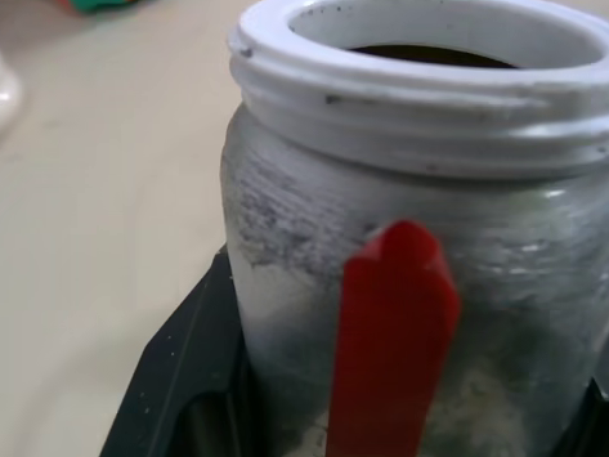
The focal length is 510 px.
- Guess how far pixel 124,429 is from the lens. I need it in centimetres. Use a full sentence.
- The distance between the lens and pixel 124,429 is 5.8 cm.
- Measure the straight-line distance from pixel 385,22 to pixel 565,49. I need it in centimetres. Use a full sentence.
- The actual distance between pixel 385,22 and pixel 565,49 is close to 2.3 cm.
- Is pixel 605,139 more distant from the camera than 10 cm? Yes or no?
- No.
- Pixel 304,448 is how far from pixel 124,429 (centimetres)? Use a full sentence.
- From pixel 124,429 to pixel 304,448 it is 2.1 cm.
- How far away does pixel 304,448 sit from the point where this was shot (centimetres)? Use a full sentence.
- The camera sees pixel 304,448 at a depth of 6.2 cm.
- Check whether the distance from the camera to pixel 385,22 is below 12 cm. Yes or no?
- Yes.
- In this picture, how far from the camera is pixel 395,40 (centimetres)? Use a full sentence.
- The depth of pixel 395,40 is 6.6 cm.
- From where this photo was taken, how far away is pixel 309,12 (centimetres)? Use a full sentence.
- The camera is separated from pixel 309,12 by 6.1 cm.
